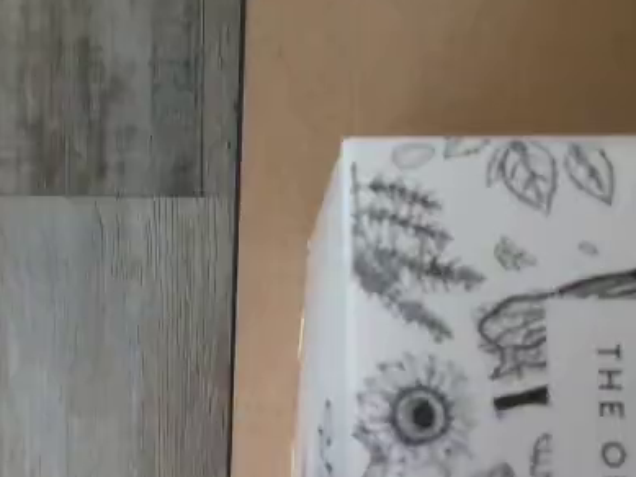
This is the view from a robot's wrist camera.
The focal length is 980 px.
If I drew a straight line from pixel x=435, y=271 to pixel x=353, y=51, how long would it be in cm? Tell me briefly.
Answer:
Around 19.9 cm.
So how far is pixel x=249, y=75 from pixel x=388, y=131 in cm? Tell me briefly.
Answer:
I'd say 4.7 cm.
How much distance separates the camera from pixel x=146, y=402 in cm? Tell me briefly.
Answer:
Close to 37.3 cm.
Camera-to-pixel x=353, y=51 range in cm? Tell me briefly.
Answer:
Depth: 31.2 cm.
Tell me the distance from the camera to pixel x=519, y=451. Report lengths in cm. Tell me briefly.
Answer:
It's about 12.0 cm away.
Tell me the distance from the viewpoint to pixel x=435, y=271. Report lengths in cm. Tell me briefly.
Answer:
That's 12.3 cm.
Given pixel x=388, y=131 and pixel x=512, y=222, return the one farther from the camera. Tell me briefly.
Answer:
Pixel x=388, y=131 sits farther back.
How far is pixel x=249, y=75 from me, looking through this camera in cm? Tell me briefly.
Answer:
About 31.2 cm from the camera.
